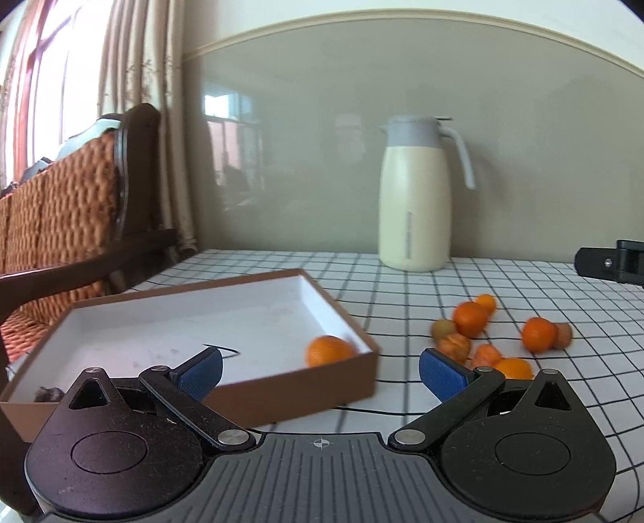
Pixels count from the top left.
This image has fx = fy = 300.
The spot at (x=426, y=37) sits 46.8 cm from the camera.
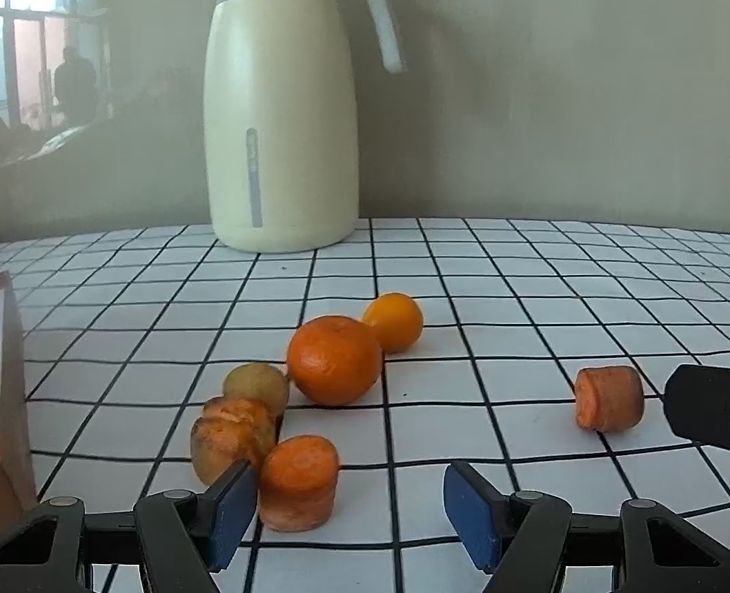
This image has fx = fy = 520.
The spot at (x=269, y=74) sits 36.9 cm from the camera.
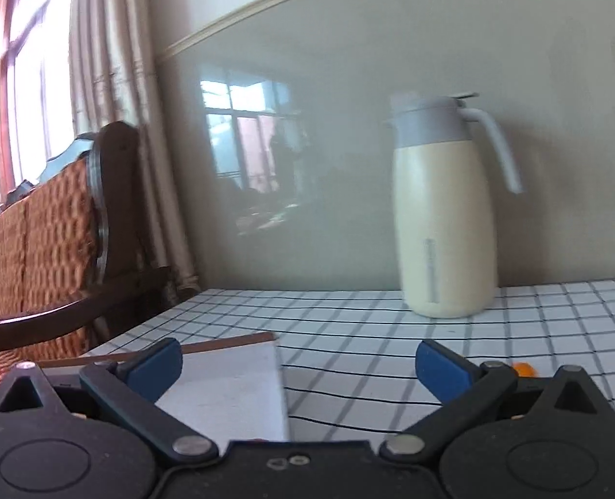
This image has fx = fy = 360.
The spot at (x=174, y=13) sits 70.3 cm from the camera.
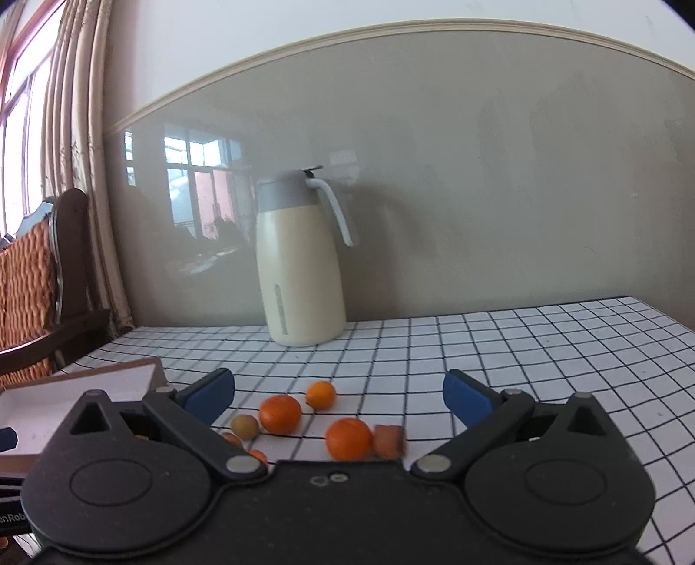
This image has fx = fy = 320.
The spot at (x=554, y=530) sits 3.3 cm from the camera.
